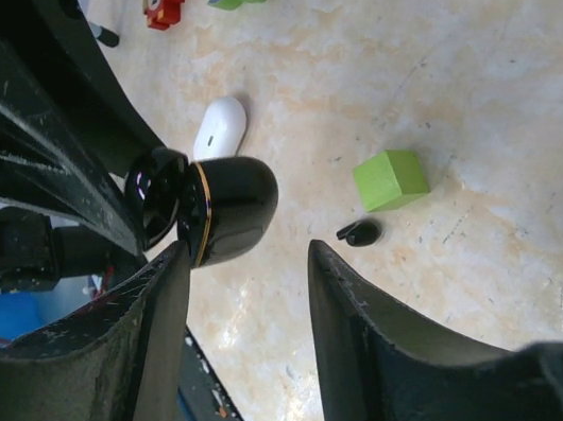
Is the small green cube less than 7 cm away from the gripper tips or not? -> No.
